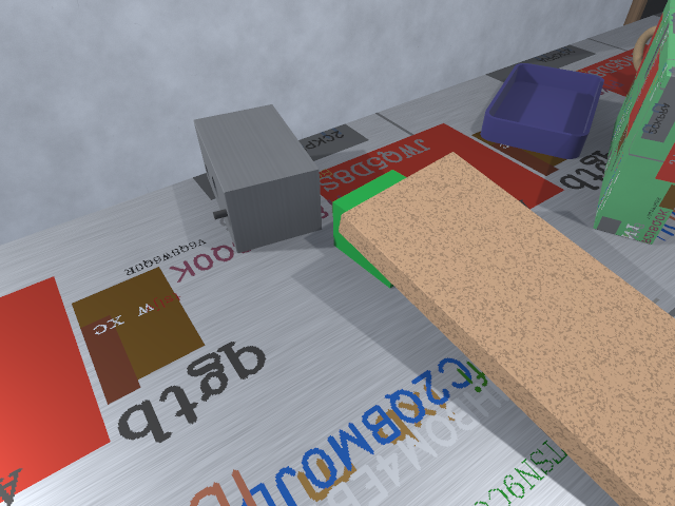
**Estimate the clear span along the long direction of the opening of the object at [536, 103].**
Approximately 14.6 cm.

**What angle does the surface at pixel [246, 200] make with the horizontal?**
Approximately 90°.

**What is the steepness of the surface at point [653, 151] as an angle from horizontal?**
Approximately 90°.

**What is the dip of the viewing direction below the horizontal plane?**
Approximately 44°.

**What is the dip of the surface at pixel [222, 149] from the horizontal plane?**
Approximately 0°.

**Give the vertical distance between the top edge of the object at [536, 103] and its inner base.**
Approximately 2.1 cm.

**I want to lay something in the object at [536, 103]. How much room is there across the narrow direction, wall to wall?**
Approximately 8.9 cm.

